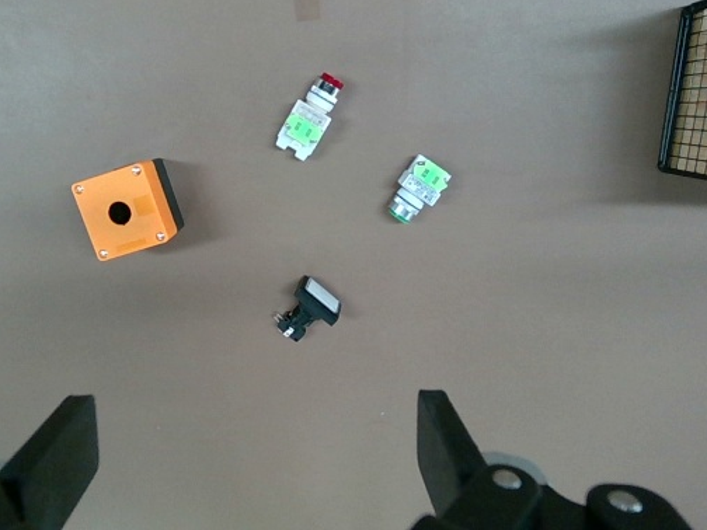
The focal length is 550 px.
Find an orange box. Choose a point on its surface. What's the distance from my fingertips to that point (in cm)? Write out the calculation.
Where the fingertips would meet: at (260, 405), depth ≈ 16.4 cm
Orange box: at (129, 211), depth ≈ 50.7 cm
Forward = object depth − fingertip depth = 50.7 − 16.4 = 34.3 cm
Right of the fingertips ≈ -14.3 cm
Down from the fingertips ≈ -5.2 cm
Total distance = √(forward² + right² + down²) = √(34.3² + (-14.3)² + (-5.2)²) = 37.5 cm
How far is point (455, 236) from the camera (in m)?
0.55
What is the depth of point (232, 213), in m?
0.56
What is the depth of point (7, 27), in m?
0.53
